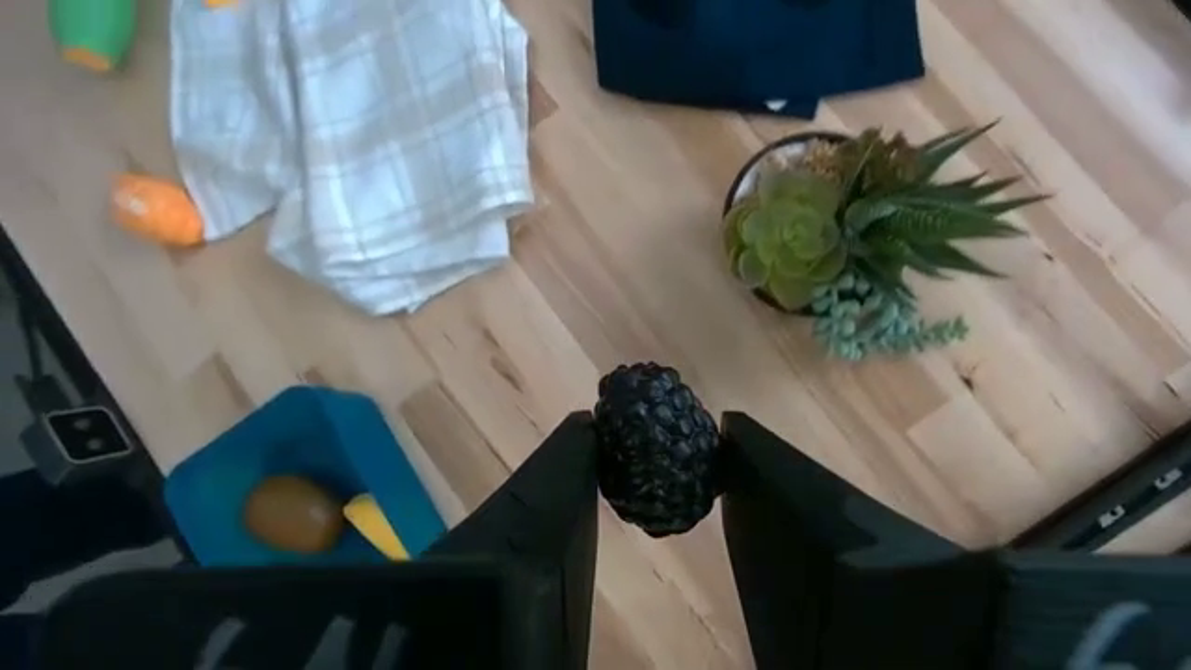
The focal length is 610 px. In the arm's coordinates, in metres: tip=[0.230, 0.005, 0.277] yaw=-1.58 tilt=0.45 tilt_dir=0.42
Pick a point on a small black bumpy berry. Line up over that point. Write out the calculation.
Small black bumpy berry: pixel (655, 425)
Going straight down, the gripper lands at: (666, 436)
Gap right in the picture ~ 0.000 m
Gap up in the picture ~ 0.004 m
Picture right, in the arm's axes = (cos(yaw), sin(yaw)) = (cos(-1.58), sin(-1.58)) = (-0.009, -1.000)
Picture up, in the arm's axes = (-sin(yaw), cos(yaw)) = (1.000, -0.009)
Move = gap right * picture right + gap up * picture up = 0.000 * (-0.009, -1.000) + 0.004 * (1.000, -0.009) = (0.004, 0.000) m
Goal = tip + move = (0.230, 0.005) + (0.004, 0.000) = (0.234, 0.005) m
Length of the move = sqrt(0.004**2 + 0.000**2) = 0.004 m
Already lined up (within 0.02 m)? 0.004 < 0.02, so yes
